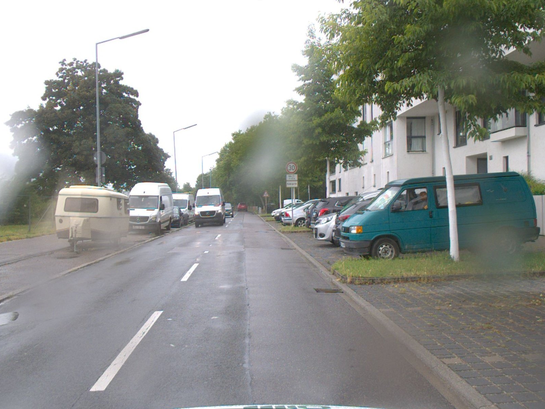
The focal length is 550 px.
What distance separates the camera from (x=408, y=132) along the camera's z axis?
1588 inches

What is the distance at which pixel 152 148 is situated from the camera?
6196 centimetres

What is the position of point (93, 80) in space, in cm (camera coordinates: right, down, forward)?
(-2020, -1329, 6140)

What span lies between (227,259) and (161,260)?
1.74 metres

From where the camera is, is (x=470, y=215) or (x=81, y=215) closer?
(x=470, y=215)

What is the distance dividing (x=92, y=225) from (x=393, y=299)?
44.2 feet

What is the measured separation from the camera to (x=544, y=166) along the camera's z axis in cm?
2337

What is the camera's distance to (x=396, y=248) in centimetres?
1298

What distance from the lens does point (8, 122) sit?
6178cm

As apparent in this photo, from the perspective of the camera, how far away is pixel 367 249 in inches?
507

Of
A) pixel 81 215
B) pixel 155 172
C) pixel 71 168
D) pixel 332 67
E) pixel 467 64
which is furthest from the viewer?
pixel 155 172

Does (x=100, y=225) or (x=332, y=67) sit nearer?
(x=332, y=67)

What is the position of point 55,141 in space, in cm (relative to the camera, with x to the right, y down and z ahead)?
(-2410, -661, 6024)

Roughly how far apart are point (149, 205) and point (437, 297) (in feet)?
81.7

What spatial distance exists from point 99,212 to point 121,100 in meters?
45.1

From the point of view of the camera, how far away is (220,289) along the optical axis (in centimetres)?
952

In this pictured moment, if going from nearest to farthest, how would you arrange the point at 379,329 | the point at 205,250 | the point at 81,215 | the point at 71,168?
the point at 379,329
the point at 205,250
the point at 81,215
the point at 71,168

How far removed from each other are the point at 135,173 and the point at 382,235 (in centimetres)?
5401

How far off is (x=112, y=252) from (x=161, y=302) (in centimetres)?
1103

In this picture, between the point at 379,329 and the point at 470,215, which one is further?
the point at 470,215

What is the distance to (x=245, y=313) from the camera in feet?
24.5

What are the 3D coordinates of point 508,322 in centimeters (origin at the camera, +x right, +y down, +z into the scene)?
(280, 133, 661)

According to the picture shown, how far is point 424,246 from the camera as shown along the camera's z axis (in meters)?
13.0
